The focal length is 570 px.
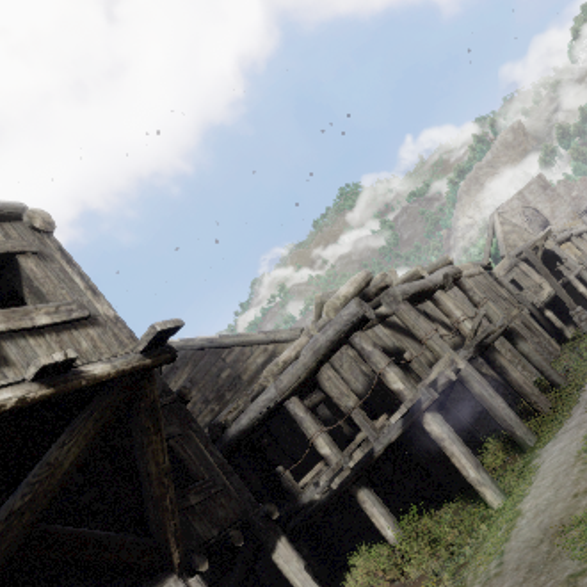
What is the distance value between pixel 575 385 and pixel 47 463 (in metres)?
11.3

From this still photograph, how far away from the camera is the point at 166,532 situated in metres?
8.62

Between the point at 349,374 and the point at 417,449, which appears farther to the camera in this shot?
the point at 349,374

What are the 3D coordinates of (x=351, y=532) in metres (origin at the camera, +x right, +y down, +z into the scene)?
(1.60, 6.48, 14.76)

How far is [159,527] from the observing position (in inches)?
338

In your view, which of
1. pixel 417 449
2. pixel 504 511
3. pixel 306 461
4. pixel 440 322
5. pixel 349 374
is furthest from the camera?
pixel 440 322

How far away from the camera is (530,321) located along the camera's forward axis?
25.3 meters

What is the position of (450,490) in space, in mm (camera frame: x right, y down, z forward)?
(3770, 4712, 12800)

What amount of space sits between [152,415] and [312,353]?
14.4 feet

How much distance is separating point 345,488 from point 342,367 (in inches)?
131

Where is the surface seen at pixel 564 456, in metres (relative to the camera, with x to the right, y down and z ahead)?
(4.62, 2.78, 8.90)

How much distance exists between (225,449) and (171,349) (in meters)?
6.01

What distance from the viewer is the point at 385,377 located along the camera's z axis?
11.1 meters

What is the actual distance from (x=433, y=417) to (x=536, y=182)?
45.1m

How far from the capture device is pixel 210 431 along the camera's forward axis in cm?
1422

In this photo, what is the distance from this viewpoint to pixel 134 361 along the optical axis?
26.7 feet

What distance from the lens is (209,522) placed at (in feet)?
33.0

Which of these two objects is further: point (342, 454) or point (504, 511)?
point (342, 454)

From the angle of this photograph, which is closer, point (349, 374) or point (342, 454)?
point (342, 454)

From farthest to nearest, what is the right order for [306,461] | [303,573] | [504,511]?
1. [306,461]
2. [303,573]
3. [504,511]

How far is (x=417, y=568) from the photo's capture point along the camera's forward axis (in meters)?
9.76

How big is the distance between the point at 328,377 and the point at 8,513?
8860 millimetres

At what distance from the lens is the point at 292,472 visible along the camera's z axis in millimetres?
15719
